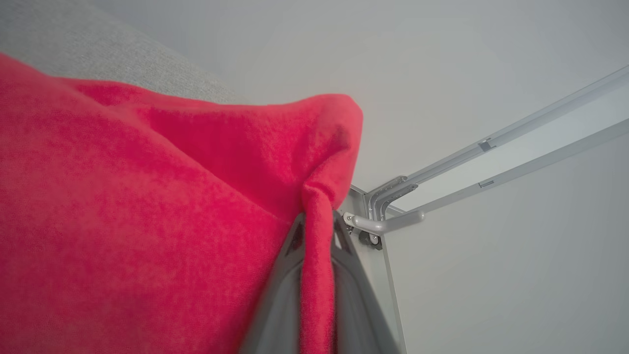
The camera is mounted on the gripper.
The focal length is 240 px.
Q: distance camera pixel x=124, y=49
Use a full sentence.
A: From where the picture was taken, pixel x=124, y=49 is about 202 mm away.
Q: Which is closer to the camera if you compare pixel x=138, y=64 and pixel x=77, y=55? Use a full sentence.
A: Of pixel x=138, y=64 and pixel x=77, y=55, nearest the camera position is pixel x=77, y=55.
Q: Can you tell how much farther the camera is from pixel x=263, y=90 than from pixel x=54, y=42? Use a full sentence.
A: The distance from the camera to pixel x=263, y=90 exceeds that to pixel x=54, y=42 by 338 mm.
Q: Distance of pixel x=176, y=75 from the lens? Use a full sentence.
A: From where the picture was taken, pixel x=176, y=75 is about 228 mm away.
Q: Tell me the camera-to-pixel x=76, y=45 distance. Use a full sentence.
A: The depth of pixel x=76, y=45 is 172 mm.
